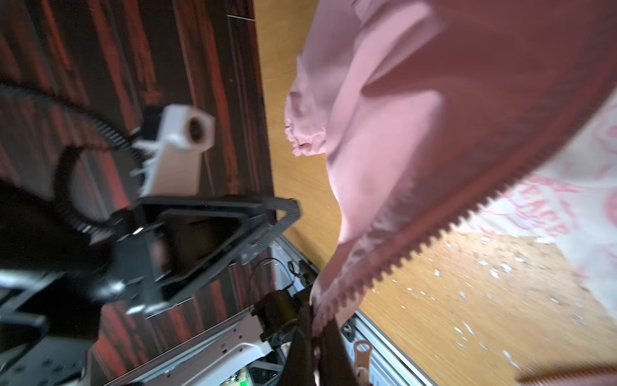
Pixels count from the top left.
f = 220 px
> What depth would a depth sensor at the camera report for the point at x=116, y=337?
55.9 centimeters
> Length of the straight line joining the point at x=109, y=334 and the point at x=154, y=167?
66.4 centimeters
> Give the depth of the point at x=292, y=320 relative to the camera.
38.9 centimeters
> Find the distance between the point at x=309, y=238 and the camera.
50.5 centimeters
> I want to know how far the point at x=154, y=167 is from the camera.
15.7 centimeters
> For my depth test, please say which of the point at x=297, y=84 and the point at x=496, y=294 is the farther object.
the point at x=297, y=84
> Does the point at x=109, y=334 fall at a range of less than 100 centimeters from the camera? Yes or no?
yes
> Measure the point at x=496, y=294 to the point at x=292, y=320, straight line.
30.9 centimeters
